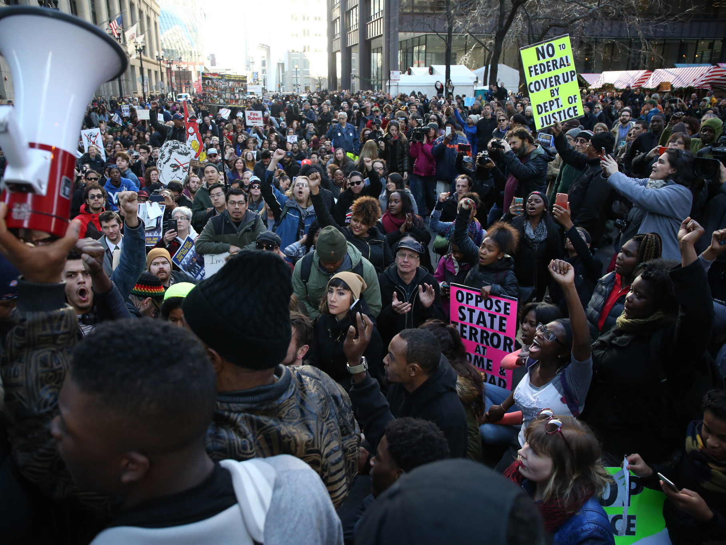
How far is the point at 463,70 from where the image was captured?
3086cm

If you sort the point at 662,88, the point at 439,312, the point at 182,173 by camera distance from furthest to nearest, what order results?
the point at 662,88 → the point at 182,173 → the point at 439,312

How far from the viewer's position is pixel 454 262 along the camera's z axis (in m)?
5.03

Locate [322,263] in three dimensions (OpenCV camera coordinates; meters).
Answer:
(-0.36, -0.08, 4.28)

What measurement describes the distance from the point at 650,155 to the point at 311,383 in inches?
277

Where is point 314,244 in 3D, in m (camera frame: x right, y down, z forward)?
(-0.51, -0.29, 5.09)

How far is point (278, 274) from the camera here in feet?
4.71

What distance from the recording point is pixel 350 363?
2.34m

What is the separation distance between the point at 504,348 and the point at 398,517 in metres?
3.53

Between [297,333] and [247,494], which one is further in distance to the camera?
[297,333]

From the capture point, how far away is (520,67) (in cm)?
3791

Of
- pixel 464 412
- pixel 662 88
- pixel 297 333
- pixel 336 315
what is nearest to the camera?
pixel 464 412

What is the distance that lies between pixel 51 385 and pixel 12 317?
0.19 meters

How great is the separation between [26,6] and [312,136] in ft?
50.7

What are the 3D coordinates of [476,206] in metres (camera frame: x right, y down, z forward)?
(1.13, -0.66, 4.98)

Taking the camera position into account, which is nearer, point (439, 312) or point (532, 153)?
point (439, 312)

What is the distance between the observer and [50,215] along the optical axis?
1.16m

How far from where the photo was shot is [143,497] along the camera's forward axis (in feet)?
3.32

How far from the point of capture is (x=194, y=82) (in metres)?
69.8

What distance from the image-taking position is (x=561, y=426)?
227 centimetres

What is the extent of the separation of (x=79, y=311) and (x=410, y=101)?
1882cm

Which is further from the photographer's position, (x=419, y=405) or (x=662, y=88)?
(x=662, y=88)

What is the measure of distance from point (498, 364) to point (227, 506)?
11.3ft
